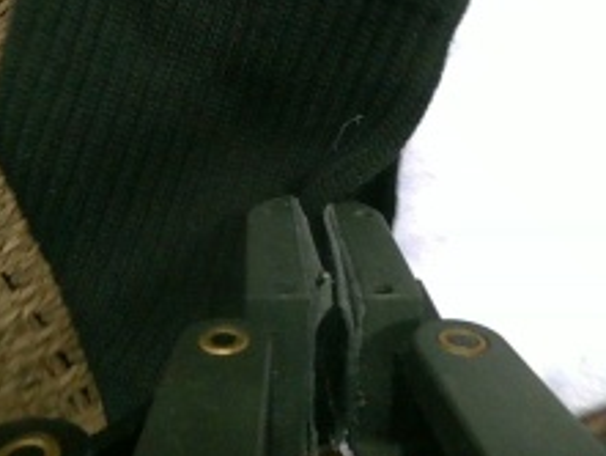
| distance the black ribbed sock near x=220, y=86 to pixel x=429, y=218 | 5.7 cm |
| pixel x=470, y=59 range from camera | 13.5 cm |
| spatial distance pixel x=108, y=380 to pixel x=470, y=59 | 10.5 cm |
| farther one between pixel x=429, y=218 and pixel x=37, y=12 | pixel x=429, y=218 |
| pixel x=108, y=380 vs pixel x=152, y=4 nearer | pixel x=152, y=4 |
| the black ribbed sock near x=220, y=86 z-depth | 10.2 cm |
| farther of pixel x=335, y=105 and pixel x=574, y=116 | pixel x=574, y=116 |
